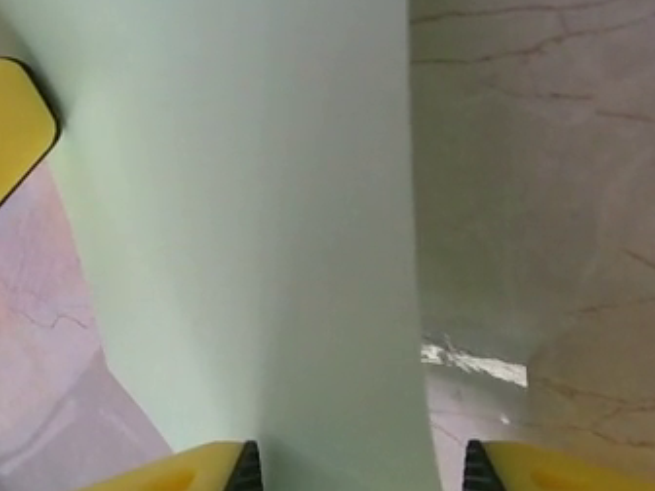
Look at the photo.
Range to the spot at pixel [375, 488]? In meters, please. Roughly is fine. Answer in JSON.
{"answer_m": 0.12}
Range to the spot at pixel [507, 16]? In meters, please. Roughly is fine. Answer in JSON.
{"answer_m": 0.07}
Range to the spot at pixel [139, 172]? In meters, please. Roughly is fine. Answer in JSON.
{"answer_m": 0.12}
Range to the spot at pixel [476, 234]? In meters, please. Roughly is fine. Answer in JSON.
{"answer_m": 0.08}
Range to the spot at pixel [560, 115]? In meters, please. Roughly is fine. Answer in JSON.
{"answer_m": 0.07}
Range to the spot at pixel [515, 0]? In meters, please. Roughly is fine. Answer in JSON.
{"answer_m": 0.06}
